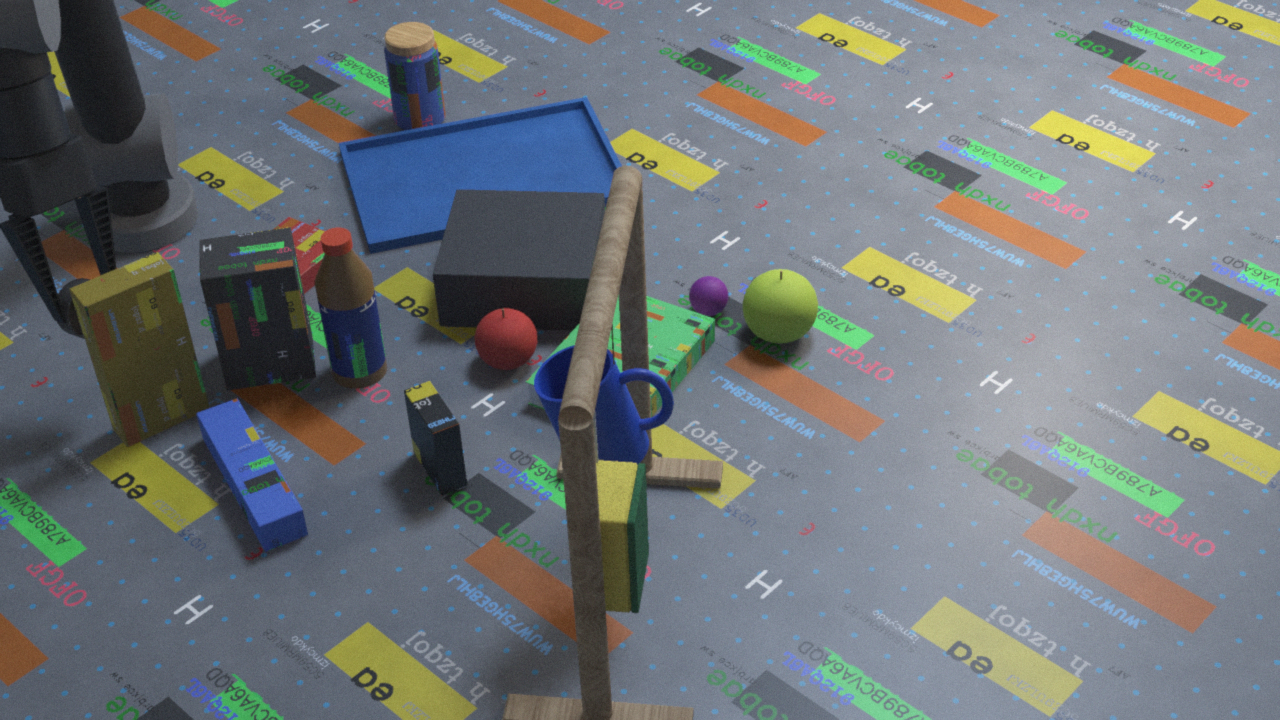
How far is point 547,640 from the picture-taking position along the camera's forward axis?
1.570m

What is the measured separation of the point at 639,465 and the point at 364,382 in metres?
0.528

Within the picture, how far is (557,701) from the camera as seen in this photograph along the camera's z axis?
150.3cm

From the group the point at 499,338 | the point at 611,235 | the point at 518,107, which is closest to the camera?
the point at 611,235

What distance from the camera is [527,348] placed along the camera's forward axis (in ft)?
5.968

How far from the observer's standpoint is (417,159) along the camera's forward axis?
7.029 ft

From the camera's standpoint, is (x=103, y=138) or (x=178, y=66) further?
(x=178, y=66)

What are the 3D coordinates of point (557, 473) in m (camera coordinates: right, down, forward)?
(-0.080, 0.110, 1.717)

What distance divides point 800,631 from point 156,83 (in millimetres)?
1222

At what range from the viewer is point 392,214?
2058 mm

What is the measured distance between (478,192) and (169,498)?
49.2 cm

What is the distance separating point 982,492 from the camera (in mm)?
1691

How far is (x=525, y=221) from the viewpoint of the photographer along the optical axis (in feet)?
6.309

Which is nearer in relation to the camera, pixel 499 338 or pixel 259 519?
pixel 259 519

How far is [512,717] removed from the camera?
4.894ft

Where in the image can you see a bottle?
[349,313]

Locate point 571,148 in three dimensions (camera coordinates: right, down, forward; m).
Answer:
(-0.084, -0.258, 2.150)

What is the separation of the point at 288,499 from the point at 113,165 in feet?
1.703
